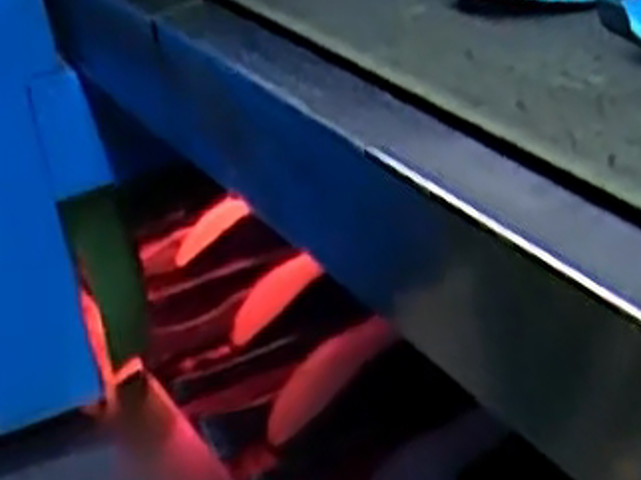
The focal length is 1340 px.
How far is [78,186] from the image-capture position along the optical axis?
112.8 centimetres

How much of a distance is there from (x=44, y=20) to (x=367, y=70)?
40.7cm

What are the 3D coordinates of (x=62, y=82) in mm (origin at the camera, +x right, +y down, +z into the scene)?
(-199, -123, 1070)

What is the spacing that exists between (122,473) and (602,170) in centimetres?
62.4

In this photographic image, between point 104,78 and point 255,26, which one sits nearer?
point 255,26

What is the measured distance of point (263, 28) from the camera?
0.806m

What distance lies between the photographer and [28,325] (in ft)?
4.457

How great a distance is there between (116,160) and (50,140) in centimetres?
5.4

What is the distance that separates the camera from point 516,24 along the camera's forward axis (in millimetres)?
743

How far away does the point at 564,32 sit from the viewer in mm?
716

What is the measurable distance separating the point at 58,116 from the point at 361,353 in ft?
1.096

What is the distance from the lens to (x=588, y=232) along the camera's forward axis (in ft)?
1.659

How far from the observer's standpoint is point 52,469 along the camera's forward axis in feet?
3.660

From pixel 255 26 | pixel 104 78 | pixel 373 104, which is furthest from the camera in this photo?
pixel 104 78

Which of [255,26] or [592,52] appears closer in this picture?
[592,52]

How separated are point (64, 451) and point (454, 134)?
0.639 metres

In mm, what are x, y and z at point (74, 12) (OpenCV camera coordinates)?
(-174, -162, 975)

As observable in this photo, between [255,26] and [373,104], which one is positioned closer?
[373,104]

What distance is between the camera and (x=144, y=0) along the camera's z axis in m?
0.867

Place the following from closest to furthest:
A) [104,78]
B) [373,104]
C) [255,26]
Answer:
[373,104], [255,26], [104,78]

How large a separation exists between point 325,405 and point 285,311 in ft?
0.583

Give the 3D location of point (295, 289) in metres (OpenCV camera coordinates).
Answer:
(-0.025, 0.052, 1.415)

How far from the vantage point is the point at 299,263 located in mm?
1398
